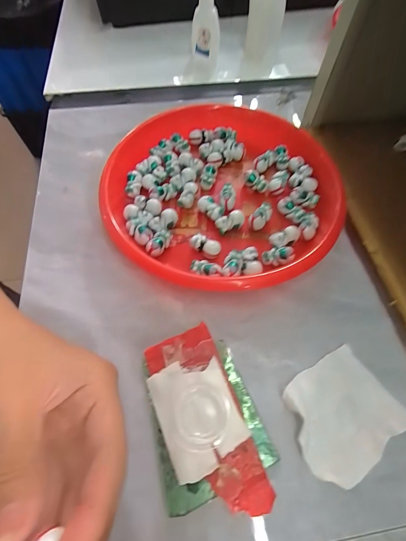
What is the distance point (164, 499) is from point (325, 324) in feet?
0.491

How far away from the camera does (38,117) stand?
1.122m

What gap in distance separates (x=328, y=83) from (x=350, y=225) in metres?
0.133

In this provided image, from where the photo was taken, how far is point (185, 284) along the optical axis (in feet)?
0.629

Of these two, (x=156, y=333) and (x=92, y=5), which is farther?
(x=92, y=5)

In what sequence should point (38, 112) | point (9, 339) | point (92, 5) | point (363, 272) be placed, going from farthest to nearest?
point (38, 112) > point (92, 5) > point (363, 272) > point (9, 339)

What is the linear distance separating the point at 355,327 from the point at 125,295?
17.3cm

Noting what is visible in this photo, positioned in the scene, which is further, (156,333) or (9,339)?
(156,333)

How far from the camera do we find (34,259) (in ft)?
0.736

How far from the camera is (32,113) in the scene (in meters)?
1.115

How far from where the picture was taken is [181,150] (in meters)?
0.272

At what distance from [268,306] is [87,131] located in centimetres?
27.3

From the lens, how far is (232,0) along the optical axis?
1.492ft

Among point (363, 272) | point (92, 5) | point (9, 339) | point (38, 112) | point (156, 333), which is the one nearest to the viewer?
point (9, 339)

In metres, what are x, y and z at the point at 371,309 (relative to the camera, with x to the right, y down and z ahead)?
(0.126, 0.029, 0.212)

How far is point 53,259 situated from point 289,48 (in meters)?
0.445

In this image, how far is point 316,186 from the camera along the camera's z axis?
0.253 m

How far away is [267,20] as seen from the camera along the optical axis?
370 mm

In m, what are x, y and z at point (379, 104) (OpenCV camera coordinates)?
(0.182, -0.171, 0.290)

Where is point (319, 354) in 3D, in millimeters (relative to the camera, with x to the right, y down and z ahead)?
(81, 58, 196)

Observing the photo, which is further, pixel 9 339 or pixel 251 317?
pixel 251 317

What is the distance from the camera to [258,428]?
17.5 cm

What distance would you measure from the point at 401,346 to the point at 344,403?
63 mm
